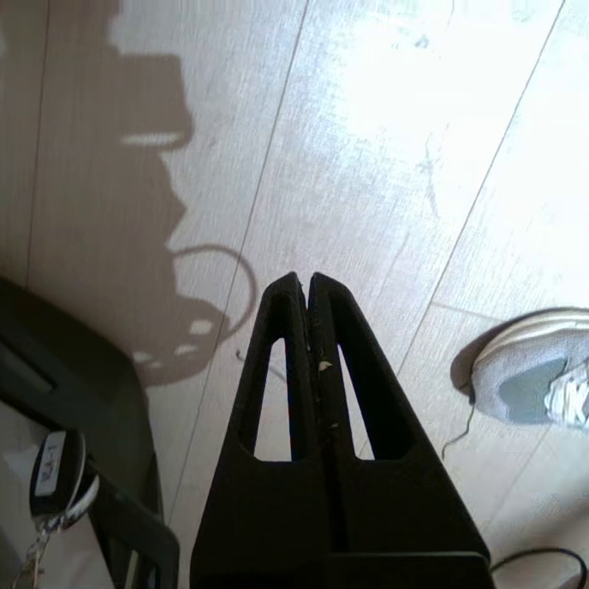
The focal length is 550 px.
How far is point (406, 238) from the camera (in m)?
0.584
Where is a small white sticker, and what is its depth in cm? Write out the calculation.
Location: (54, 442)
Opposite edges: (44, 496), (55, 432)
Size in the image = sqrt((55 - 44)^2 + (496 - 432)^2) = 65 px
Physical size: about 4.2 cm
Depth = focal length * physical size / size in the image = 550 * 4.2 / 65 = 35.5 cm
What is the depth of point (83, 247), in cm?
56.6
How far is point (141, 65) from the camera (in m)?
0.486
